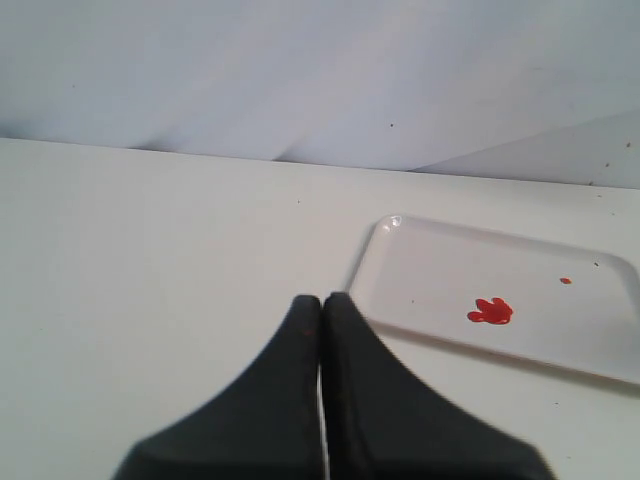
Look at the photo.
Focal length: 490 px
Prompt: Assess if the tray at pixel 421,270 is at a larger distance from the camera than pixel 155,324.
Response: yes

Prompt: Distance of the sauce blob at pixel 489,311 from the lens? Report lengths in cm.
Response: 42 cm

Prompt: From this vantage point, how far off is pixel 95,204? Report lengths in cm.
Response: 56 cm

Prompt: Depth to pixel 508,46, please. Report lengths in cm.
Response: 54 cm

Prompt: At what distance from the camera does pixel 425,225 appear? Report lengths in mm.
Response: 542 mm

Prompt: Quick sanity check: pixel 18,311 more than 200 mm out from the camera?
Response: yes

